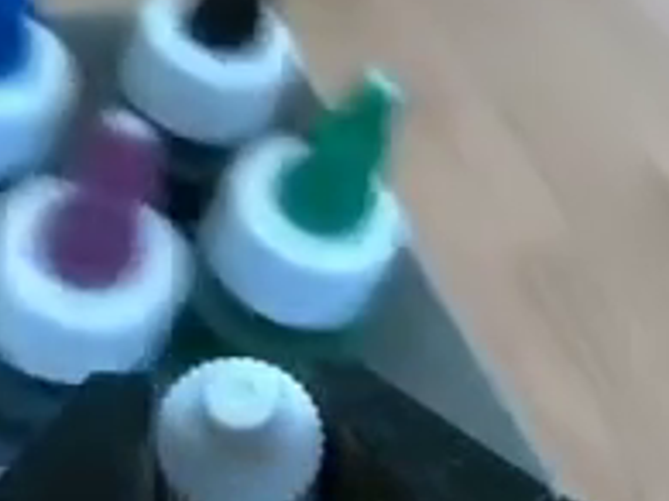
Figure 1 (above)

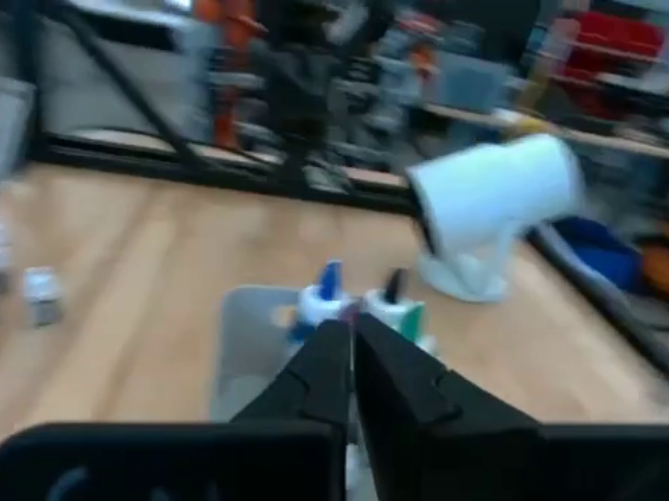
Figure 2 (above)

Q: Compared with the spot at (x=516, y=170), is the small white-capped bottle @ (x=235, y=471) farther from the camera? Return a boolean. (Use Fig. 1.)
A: False
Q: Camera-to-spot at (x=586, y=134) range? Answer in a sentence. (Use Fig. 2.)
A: The spot at (x=586, y=134) lies at roughly 91.4 in from the camera.
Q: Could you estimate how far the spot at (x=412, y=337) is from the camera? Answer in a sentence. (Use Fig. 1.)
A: The photo places the spot at (x=412, y=337) at a depth of 7.4 in.
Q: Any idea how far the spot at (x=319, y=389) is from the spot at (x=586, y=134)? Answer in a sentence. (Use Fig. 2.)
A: The distance of the spot at (x=319, y=389) from the spot at (x=586, y=134) is about 104.2 in.
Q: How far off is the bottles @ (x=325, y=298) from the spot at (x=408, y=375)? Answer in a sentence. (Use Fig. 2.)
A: The real-world distance between the spot at (x=408, y=375) and the bottles @ (x=325, y=298) is approximately 8.1 in.
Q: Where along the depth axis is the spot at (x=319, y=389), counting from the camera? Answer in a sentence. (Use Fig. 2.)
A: From the look of it, the spot at (x=319, y=389) is 2.7 in from the camera.
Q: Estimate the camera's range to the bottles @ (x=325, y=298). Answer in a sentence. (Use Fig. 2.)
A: Along the camera's viewing axis, the bottles @ (x=325, y=298) are 11.0 in out.
